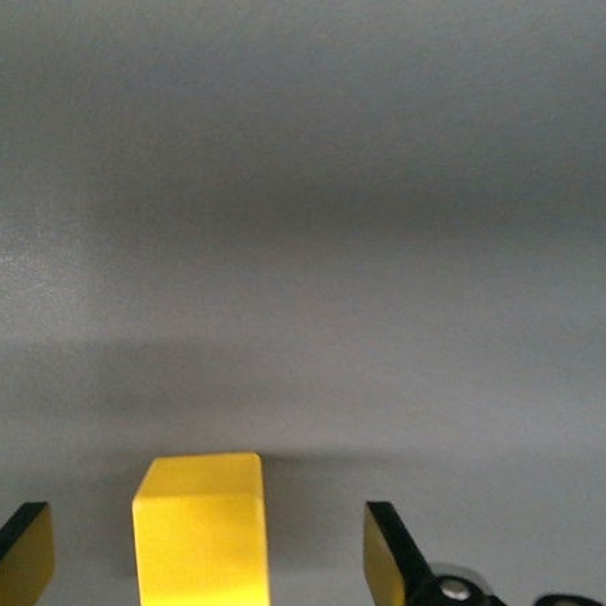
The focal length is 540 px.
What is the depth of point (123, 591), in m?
0.250
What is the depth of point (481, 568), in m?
0.245
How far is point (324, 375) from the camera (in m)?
0.237
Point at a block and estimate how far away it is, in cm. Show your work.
Position in the image: (201, 536)
Endpoints: (134, 541), (266, 533)
Span in the image = sqrt((266 - 134)^2 + (541 - 533)^2) = 132 px
Real span: about 4.9 cm
Depth = focal length * real span / span in the image = 540 * 4.9 / 132 = 20.0 cm
